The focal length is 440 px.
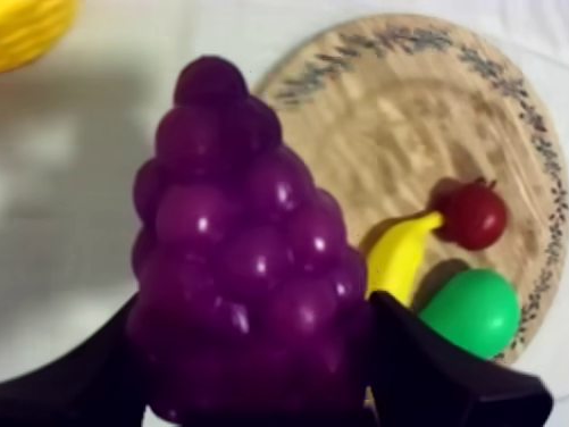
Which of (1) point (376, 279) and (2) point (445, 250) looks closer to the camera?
(1) point (376, 279)

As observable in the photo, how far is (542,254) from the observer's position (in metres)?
0.359

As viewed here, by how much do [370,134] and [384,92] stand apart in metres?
0.034

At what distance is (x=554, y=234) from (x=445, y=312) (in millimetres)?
160

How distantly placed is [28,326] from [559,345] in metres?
0.496

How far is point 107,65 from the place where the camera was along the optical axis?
263mm

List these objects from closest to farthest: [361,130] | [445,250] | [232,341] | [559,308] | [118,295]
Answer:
[232,341]
[118,295]
[361,130]
[445,250]
[559,308]

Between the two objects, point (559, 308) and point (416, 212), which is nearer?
point (416, 212)

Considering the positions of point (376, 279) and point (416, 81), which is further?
point (416, 81)

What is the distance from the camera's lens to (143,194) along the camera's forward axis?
0.107 metres

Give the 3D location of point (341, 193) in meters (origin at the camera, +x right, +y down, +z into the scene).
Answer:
(0.040, -0.014, 0.309)

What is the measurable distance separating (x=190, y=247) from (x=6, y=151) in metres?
0.228

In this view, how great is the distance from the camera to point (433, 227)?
32.0 centimetres

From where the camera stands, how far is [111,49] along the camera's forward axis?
0.864 feet

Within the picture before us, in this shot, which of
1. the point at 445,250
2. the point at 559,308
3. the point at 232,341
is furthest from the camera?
the point at 559,308

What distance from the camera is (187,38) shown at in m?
0.276

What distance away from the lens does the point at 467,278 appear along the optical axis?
0.305 m

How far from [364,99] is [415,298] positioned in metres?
0.157

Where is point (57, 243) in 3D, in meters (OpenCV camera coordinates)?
(-0.150, 0.020, 0.263)

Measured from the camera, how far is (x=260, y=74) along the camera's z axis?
29.1cm

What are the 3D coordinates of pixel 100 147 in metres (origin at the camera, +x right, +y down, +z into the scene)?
(-0.119, -0.044, 0.267)

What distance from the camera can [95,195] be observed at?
268 mm

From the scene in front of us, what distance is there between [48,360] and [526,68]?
47.0 centimetres
